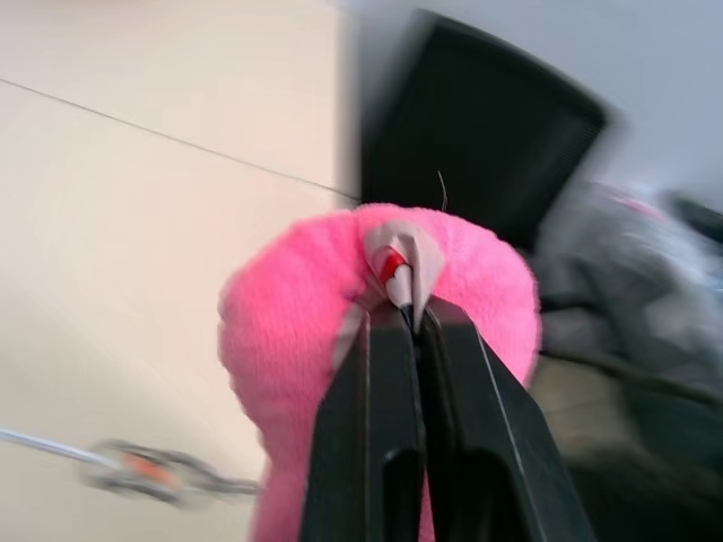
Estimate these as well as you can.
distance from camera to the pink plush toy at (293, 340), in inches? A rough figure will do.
4 inches.

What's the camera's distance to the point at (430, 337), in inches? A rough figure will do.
3 inches.

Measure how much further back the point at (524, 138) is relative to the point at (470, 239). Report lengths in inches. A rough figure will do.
29 inches.

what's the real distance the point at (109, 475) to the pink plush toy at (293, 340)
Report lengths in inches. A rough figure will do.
7 inches.

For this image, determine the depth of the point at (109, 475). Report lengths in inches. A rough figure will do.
8 inches.

